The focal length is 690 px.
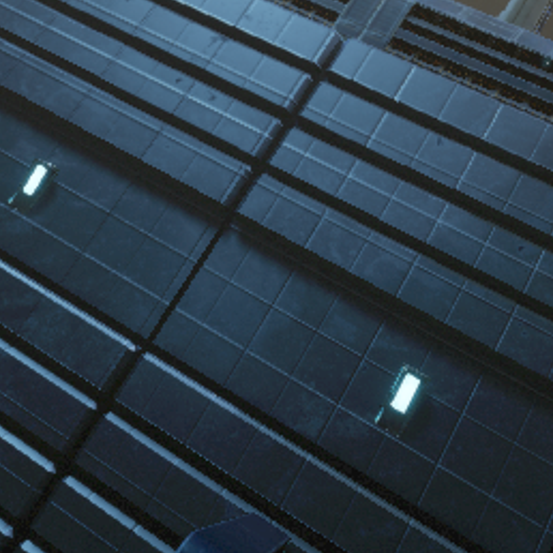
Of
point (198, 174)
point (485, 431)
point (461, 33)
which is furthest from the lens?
point (461, 33)

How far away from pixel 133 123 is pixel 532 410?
7.34 meters

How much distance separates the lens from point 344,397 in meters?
9.66

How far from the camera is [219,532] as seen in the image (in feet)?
21.3

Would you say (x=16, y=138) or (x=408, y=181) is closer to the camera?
(x=408, y=181)

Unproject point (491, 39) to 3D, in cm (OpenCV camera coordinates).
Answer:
(366, -404, 1117)

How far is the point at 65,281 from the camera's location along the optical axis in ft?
34.8

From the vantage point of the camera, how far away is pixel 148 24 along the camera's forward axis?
1147 cm

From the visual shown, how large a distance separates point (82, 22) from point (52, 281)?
471 cm

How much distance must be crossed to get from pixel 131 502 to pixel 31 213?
471 cm

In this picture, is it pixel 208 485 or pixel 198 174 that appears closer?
pixel 208 485

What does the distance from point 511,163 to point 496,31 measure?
278cm

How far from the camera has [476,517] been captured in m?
9.07

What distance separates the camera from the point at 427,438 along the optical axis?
30.8ft

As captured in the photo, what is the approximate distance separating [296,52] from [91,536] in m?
7.73

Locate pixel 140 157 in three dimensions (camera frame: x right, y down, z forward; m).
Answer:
(-2.14, -1.93, 10.78)

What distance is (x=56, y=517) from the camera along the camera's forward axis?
31.1 feet

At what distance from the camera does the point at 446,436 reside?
937 cm

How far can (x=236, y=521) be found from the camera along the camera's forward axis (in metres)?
7.65

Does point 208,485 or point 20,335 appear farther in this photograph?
point 20,335

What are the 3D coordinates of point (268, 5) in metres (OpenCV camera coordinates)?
(-0.12, -4.67, 11.31)

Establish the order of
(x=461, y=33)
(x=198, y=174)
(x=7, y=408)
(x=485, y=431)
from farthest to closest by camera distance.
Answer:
(x=461, y=33)
(x=198, y=174)
(x=7, y=408)
(x=485, y=431)

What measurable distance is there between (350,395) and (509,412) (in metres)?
2.13
